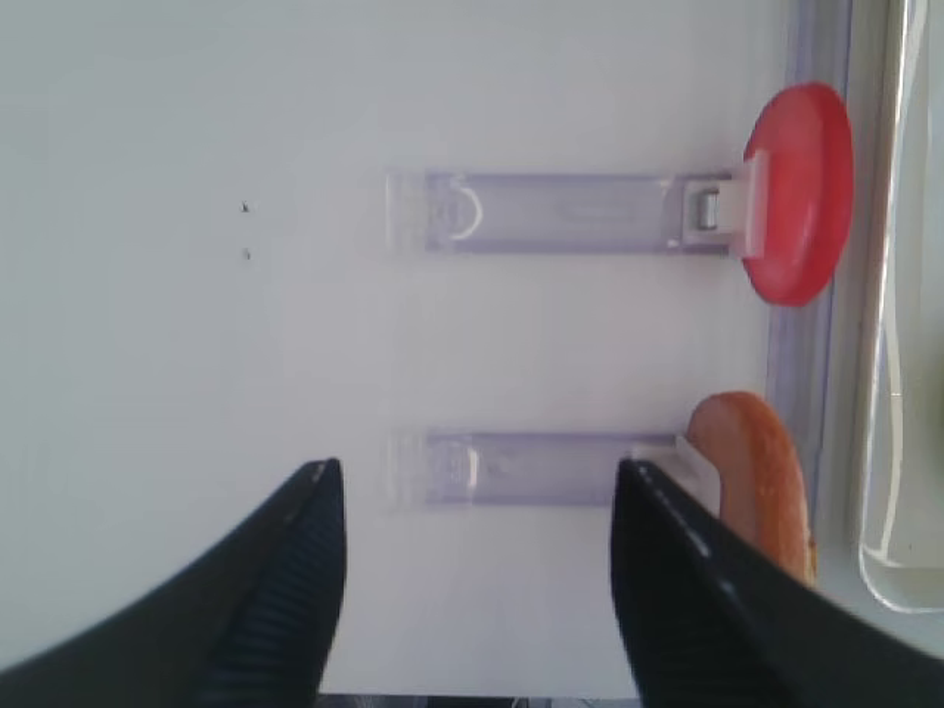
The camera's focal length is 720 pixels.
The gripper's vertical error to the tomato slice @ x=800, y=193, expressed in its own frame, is 22 mm up.
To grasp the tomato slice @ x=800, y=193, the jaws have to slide right.
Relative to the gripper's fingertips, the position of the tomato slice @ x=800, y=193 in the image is higher.
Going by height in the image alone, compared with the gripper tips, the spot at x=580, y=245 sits higher.
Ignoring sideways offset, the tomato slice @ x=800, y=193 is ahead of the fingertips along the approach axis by 135 mm.
